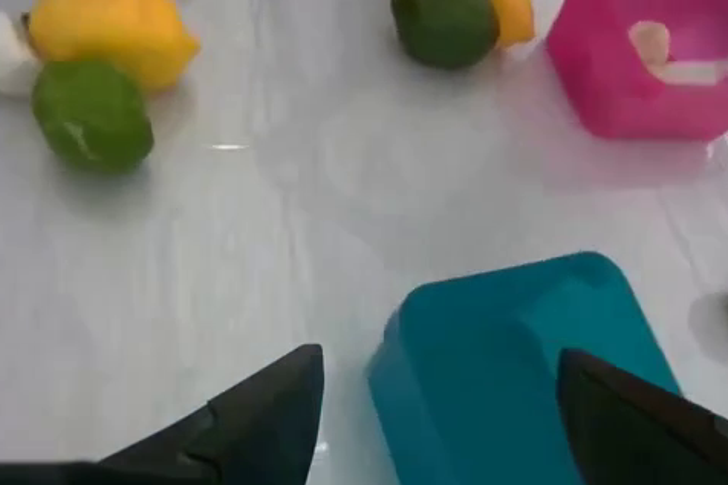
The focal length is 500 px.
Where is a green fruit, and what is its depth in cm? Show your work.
Location: (87, 101)
Opposite edges: (83, 62), (101, 172)
Span in pixels = √((101 − 83)² + (172 − 62)²) = 111 px
Actual span ≈ 4.6 cm
Distance = focal length × actual span ÷ span in pixels = 500 × 4.6 ÷ 111 = 20.7 cm
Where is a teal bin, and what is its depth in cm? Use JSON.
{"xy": [482, 328], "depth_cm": 27.6}
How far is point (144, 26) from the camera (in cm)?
23.2
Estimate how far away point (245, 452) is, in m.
0.062
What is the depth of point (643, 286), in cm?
34.3
